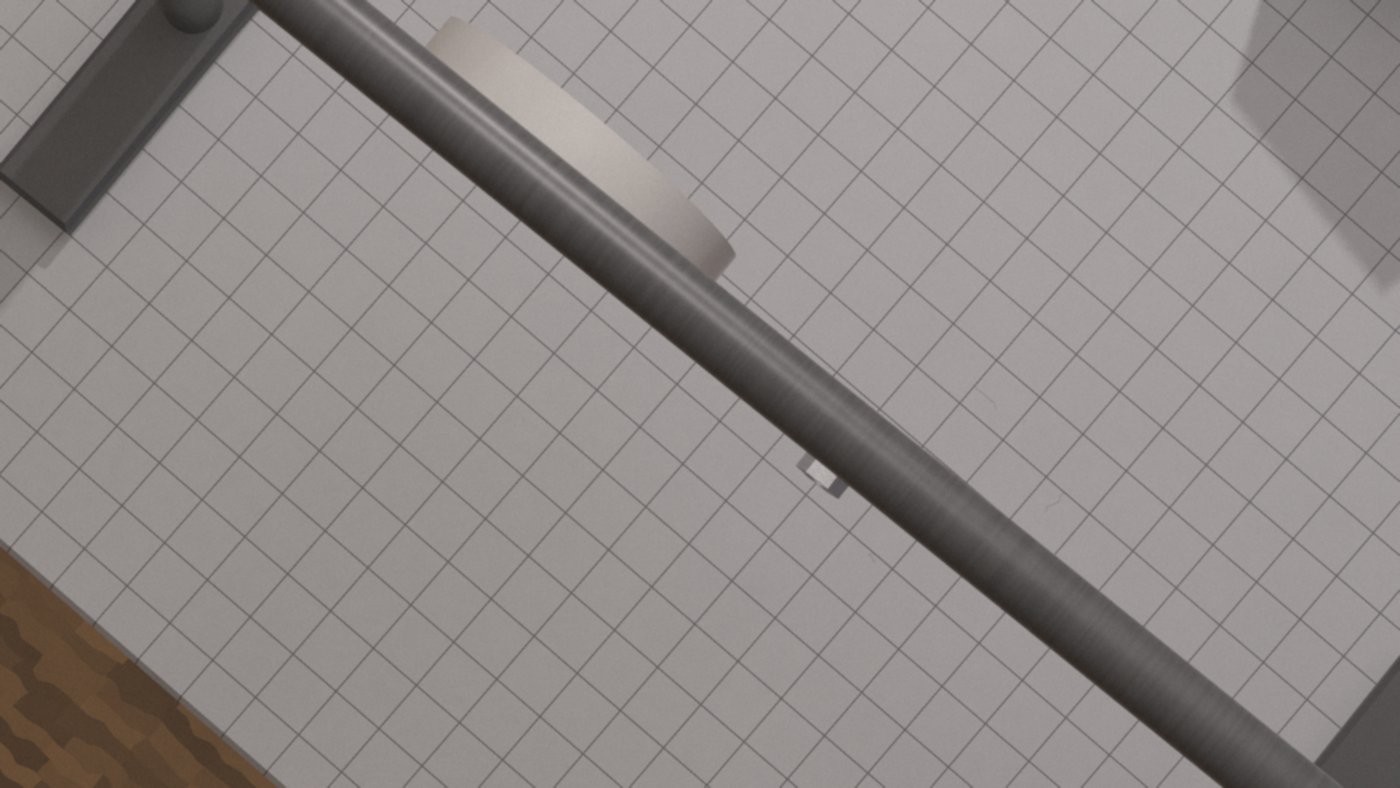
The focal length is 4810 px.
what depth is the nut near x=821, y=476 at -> 1.30 metres
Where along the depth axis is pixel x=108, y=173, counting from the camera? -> 1.49 metres
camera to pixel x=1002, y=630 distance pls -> 1.49 metres
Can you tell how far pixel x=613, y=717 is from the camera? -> 1.49 metres
